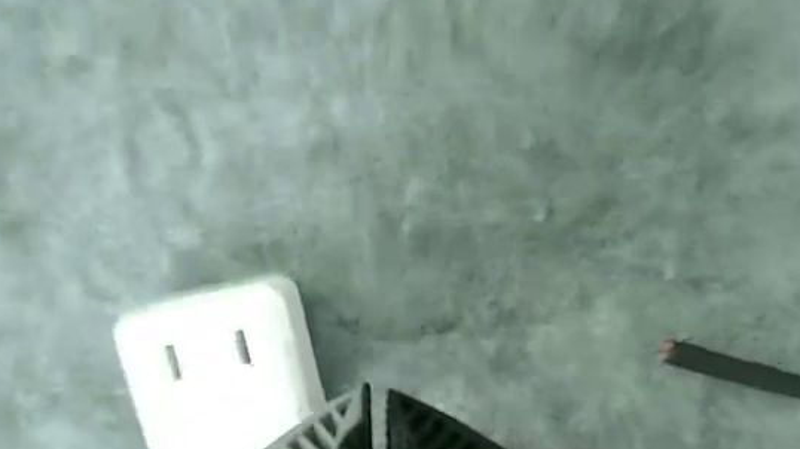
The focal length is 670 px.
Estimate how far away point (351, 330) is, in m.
0.136
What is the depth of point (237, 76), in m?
0.123
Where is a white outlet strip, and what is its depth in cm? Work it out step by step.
Pixel: (217, 363)
Edges: (138, 419), (316, 364)
Apparent size = sqrt((316 - 138)^2 + (419 - 364)^2) = 186 px
True size ≈ 3.6 cm
Distance = focal length * true size / apparent size = 670 * 3.6 / 186 = 13.0 cm
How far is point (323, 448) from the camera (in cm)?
10.7
